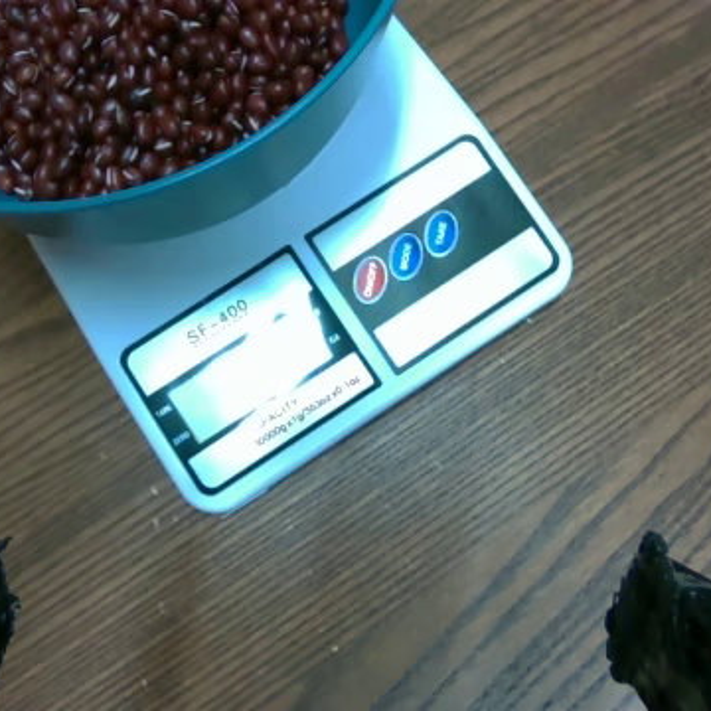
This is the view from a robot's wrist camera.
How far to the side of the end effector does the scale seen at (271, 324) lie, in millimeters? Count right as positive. -17
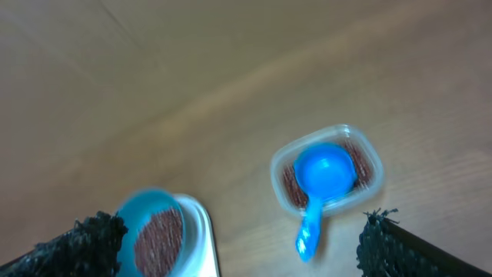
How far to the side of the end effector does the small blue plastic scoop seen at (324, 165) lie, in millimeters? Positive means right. 130
